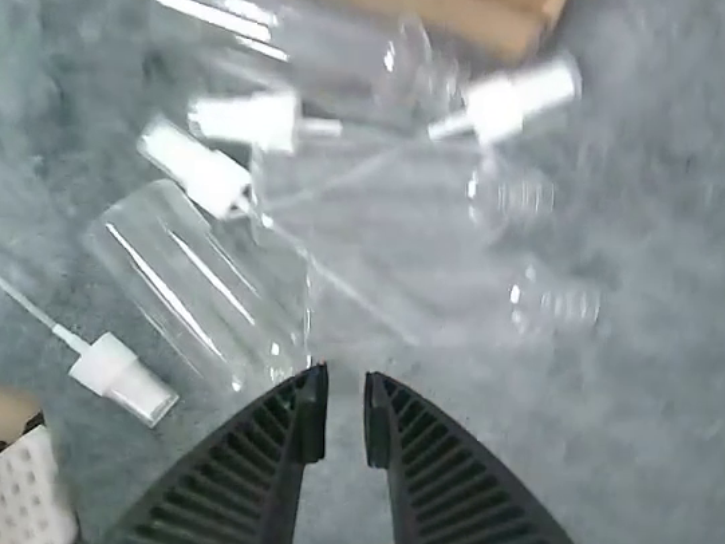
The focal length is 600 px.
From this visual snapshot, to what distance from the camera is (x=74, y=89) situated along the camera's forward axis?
0.263 m

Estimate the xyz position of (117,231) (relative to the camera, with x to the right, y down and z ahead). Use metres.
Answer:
(-0.104, -0.017, 0.265)

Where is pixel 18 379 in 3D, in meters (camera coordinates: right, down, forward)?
(-0.152, 0.048, 0.274)

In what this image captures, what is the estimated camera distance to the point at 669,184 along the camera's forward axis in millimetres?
242

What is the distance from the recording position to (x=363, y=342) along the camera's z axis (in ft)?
0.848

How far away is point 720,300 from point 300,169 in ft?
0.597

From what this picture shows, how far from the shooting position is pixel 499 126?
24.6 cm

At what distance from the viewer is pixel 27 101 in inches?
10.45

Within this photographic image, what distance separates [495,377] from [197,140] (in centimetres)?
16.0

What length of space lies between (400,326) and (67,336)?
0.145m

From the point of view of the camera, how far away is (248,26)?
0.254 meters

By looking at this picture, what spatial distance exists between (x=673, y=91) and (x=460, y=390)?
15.0cm

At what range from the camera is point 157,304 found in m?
0.266

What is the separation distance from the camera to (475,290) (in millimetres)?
254

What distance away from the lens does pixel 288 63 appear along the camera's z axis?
0.254m

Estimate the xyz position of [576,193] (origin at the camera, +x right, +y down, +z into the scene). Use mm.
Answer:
(88, -32, 246)

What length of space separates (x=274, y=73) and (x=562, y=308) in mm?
155

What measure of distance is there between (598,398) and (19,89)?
0.277m
